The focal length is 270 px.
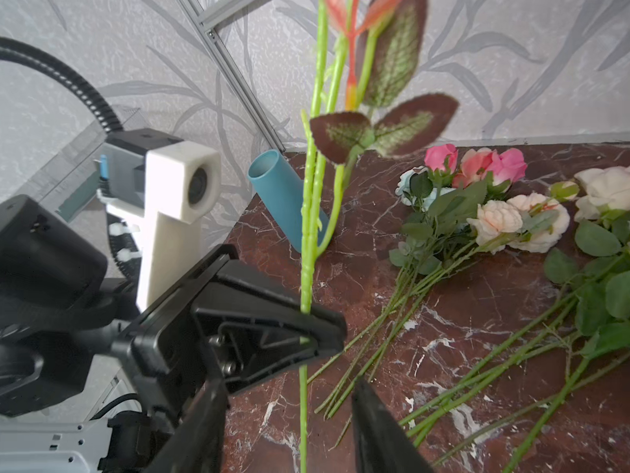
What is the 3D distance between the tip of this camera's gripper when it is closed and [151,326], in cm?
7.4

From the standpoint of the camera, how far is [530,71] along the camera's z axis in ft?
1.572

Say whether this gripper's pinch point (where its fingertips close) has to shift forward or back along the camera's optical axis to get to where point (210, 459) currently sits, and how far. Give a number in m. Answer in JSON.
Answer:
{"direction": "back", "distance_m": 0.021}

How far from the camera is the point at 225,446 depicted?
17.23 inches

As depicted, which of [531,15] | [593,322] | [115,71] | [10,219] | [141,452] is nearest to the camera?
[10,219]

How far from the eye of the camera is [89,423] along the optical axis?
13.30 inches

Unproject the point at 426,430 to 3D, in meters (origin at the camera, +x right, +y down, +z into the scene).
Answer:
(0.138, 0.229, 0.351)

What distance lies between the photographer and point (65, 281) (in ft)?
0.465

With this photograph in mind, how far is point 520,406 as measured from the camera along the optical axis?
338 millimetres

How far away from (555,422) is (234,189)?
80.9cm

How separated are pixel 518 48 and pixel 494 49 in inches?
1.23

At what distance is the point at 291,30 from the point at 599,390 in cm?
73.5

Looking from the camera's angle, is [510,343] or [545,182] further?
[545,182]

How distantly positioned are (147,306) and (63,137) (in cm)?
60.2

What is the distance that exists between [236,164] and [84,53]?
1.391 feet

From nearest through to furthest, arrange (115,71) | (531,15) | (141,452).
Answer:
(141,452), (531,15), (115,71)

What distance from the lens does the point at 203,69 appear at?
0.697 metres

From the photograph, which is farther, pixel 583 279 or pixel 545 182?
pixel 545 182

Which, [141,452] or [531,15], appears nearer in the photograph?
[141,452]

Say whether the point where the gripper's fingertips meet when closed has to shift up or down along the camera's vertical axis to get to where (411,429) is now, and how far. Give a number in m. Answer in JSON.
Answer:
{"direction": "down", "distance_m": 0.177}

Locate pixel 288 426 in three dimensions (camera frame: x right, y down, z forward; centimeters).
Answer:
(-4.4, 28.2, 41.7)

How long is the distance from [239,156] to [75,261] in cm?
74.1

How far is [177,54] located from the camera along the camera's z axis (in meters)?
0.640

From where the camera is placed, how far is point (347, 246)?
0.567 metres

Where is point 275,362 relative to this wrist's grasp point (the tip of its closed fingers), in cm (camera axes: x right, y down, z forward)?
(-1.1, 1.6, 5.6)

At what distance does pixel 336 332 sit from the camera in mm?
137

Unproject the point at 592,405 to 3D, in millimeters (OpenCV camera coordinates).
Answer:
(293, 168, 320)
